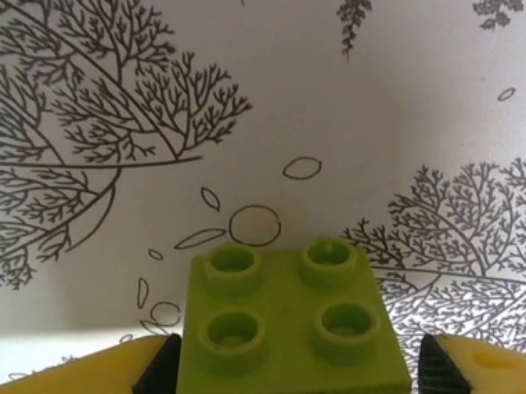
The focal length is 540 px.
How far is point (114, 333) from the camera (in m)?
0.103
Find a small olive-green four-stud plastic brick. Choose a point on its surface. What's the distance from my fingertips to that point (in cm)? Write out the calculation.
Where the fingertips would meet: at (303, 359), depth: about 9.4 cm
Small olive-green four-stud plastic brick: at (288, 361), depth: about 7.4 cm
Ahead = object depth - fingertip depth = 7.4 - 9.4 = -2.0 cm
Right of the fingertips: about -0.2 cm
Down from the fingertips: about -0.7 cm
Total distance = sqrt(ahead^2 + right^2 + down^2) = sqrt((-2.0)^2 + (-0.2)^2 + (-0.7)^2) = 2.1 cm
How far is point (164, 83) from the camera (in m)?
0.082
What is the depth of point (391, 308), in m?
0.107
